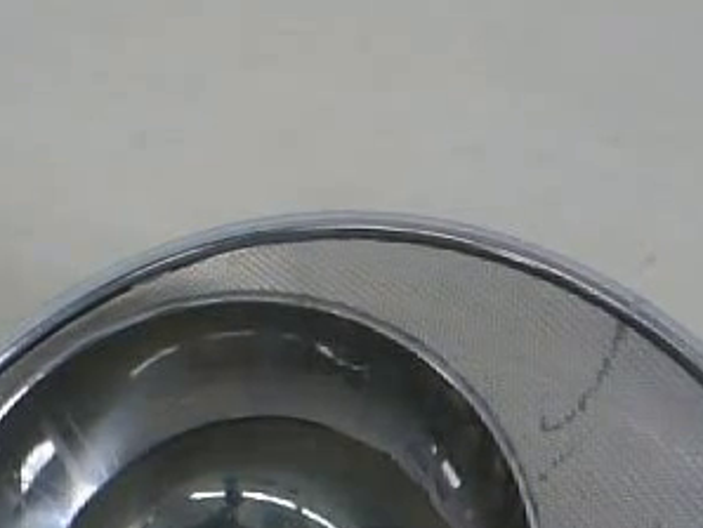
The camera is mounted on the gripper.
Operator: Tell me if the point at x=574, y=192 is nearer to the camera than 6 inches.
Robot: no
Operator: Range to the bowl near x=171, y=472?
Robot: Estimated at 11.7 inches.
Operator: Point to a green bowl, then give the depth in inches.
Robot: I don't see any green bowl in this image.
